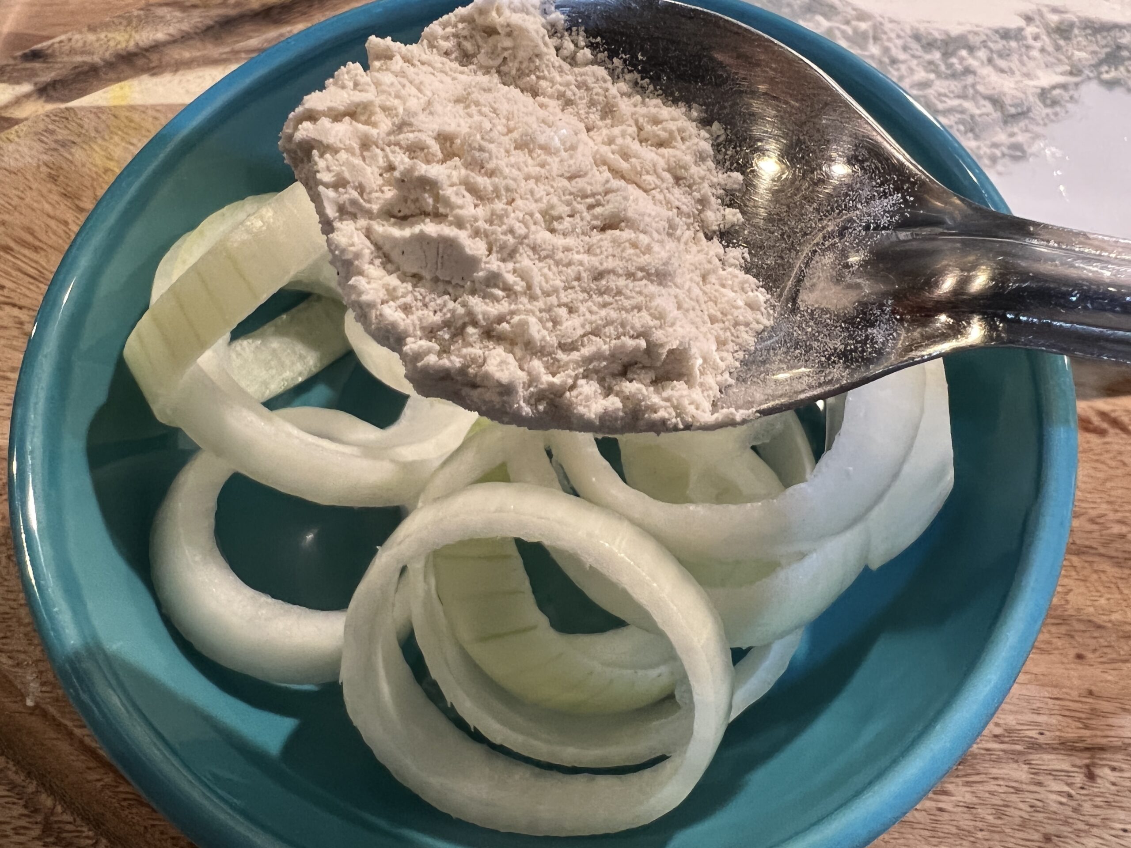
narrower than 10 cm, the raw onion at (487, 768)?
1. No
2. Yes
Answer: 2.
